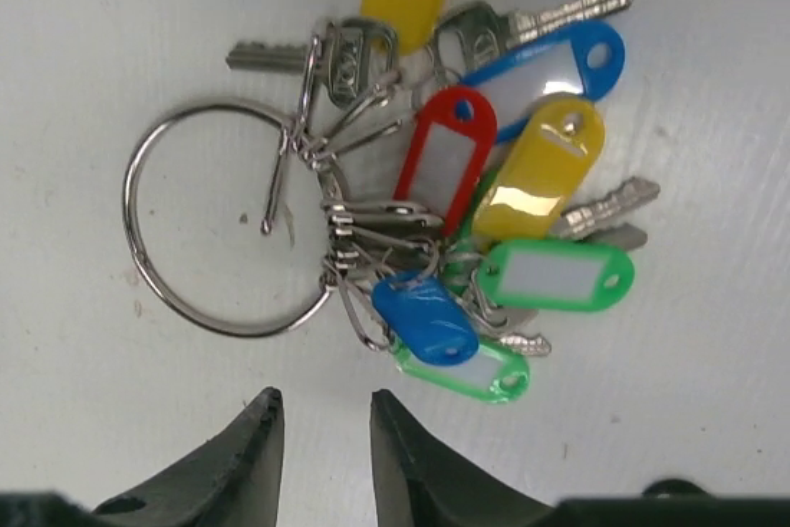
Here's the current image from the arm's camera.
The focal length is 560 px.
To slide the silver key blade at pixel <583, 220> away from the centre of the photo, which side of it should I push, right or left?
Left.

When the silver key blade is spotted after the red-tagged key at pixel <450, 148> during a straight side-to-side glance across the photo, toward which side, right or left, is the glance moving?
Right.

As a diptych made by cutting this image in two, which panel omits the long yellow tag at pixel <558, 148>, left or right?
Left.

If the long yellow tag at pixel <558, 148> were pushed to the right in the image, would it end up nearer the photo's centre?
No.

